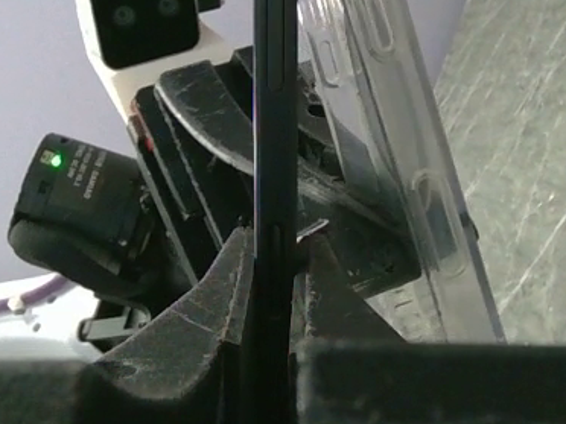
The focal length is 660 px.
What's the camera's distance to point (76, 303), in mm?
388 mm

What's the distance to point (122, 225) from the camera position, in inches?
11.9 in

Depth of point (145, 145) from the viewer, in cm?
25.1 cm

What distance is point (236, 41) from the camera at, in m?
0.719 m

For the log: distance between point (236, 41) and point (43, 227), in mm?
461 mm

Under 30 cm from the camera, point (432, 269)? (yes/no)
yes

